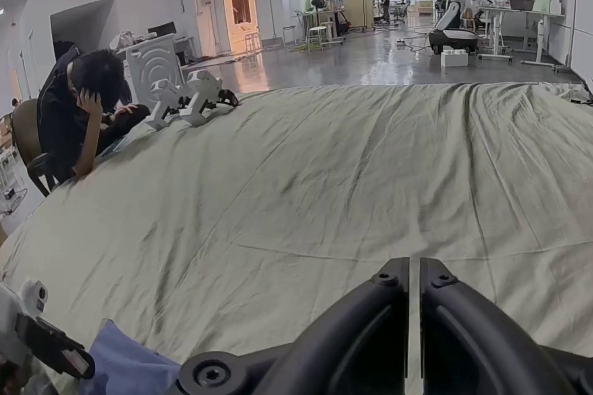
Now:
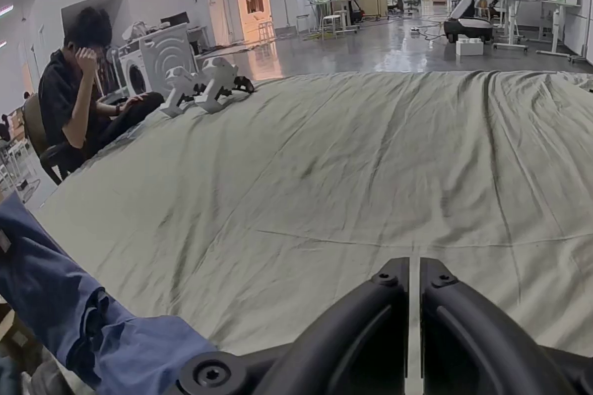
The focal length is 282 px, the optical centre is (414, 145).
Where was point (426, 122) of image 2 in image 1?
[406, 136]
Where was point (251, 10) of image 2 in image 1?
[238, 20]
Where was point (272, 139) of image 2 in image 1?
[255, 154]
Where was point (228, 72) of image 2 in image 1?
[212, 85]
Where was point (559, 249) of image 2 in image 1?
[536, 262]
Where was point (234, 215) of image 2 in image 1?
[217, 229]
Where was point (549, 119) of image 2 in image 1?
[529, 131]
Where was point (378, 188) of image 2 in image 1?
[357, 203]
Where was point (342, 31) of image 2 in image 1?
[328, 42]
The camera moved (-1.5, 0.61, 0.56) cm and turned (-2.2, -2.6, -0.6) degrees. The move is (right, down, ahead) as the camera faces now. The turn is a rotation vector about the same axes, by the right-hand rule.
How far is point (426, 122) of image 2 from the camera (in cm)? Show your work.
Same point in image 1: (406, 136)
Lens distortion: small
Without the rotation = (406, 136) rotated by (2.2, 2.6, 0.6) degrees = (419, 125)
Shift in x = 419 − 426 = -7 px, too small to triangulate
Estimated depth ≈ 62.9 cm
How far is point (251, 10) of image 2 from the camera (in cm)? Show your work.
Same point in image 1: (238, 20)
Lens distortion: too large to triangulate
Estimated depth ≈ 609.7 cm
